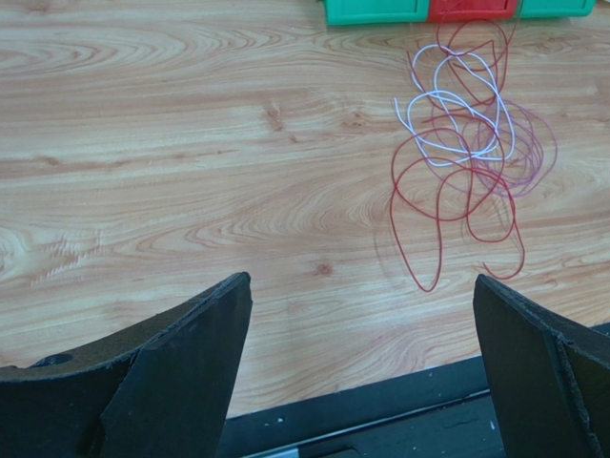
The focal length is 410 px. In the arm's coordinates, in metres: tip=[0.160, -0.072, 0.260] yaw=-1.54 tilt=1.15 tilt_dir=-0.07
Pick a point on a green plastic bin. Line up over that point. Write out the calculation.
Green plastic bin: pixel (339, 18)
Spot straight below the gripper: (302, 319)
Offset right in the image ~ 0.021 m
Offset up in the image ~ 0.321 m
Image right, in the arm's axes = (cos(yaw), sin(yaw)) = (cos(-1.54), sin(-1.54)) = (0.031, -1.000)
Image up, in the arm's axes = (-sin(yaw), cos(yaw)) = (1.000, 0.031)
Move = offset right * image right + offset up * image up = 0.021 * (0.031, -1.000) + 0.321 * (1.000, 0.031) = (0.322, -0.011) m
Target = tip + move = (0.160, -0.072) + (0.322, -0.011) = (0.482, -0.083) m
Distance to move = sqrt(0.322**2 + (-0.011)**2) = 0.322 m
Lined up already (within 0.02 m)? 0.322 >= 0.02, so no
